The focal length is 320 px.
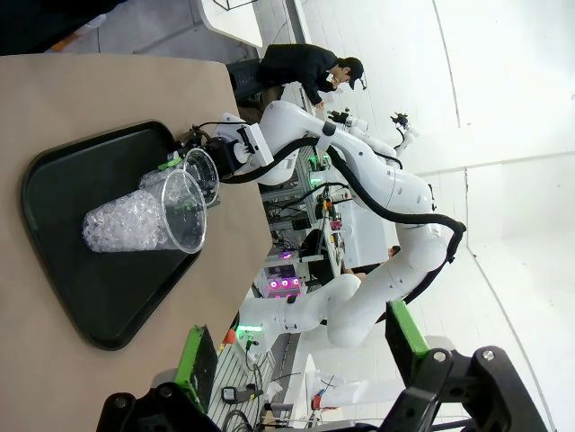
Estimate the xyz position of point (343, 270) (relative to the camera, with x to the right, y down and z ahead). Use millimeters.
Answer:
(467, 356, 3055)

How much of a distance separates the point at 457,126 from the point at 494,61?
3.143ft

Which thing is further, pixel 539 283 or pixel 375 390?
pixel 539 283

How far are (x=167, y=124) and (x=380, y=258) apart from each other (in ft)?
7.511

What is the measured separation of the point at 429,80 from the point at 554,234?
2642 millimetres

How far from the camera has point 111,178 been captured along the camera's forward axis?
41.1 cm

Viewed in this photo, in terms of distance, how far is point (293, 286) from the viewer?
318.4 centimetres

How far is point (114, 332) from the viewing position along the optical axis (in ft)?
1.261

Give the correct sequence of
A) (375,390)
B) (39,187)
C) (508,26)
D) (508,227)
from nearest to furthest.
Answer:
(39,187)
(375,390)
(508,26)
(508,227)

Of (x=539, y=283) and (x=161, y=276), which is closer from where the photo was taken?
(x=161, y=276)

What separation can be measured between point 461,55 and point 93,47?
3.605 m

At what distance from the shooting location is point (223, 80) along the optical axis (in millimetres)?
814

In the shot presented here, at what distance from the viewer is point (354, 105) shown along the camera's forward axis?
361.3 cm

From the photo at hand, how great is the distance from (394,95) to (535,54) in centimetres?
193.0

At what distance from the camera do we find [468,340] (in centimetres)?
264.4

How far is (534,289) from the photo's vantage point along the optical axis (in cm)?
279.7

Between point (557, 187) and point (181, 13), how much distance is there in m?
4.692

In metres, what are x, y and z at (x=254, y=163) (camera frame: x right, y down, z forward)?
(-0.078, -0.135, 0.613)

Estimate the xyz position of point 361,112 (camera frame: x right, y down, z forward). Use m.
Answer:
(0.796, -1.429, 3.628)

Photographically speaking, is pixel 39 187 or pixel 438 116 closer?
pixel 39 187

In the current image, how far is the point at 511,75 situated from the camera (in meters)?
2.881

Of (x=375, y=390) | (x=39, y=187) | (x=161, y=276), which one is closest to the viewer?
(x=39, y=187)

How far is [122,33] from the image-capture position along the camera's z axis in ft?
4.817
